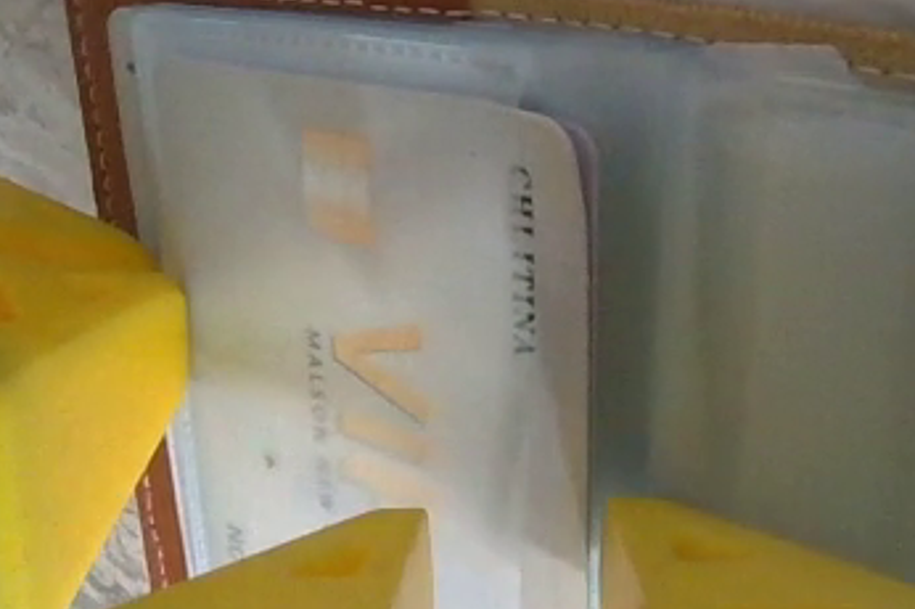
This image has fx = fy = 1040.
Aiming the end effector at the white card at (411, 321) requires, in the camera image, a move up.
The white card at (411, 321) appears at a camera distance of 10.2 cm.
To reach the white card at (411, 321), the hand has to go left.
